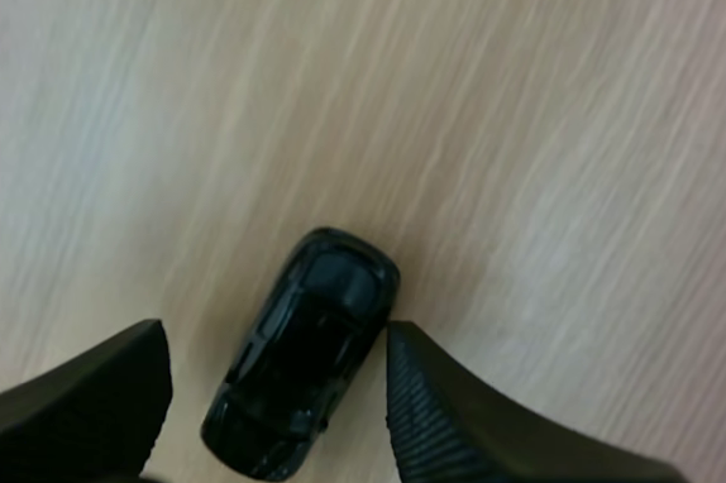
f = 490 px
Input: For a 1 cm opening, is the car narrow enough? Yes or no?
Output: No
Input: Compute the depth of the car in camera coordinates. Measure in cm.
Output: 11.8
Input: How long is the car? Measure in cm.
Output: 6.6
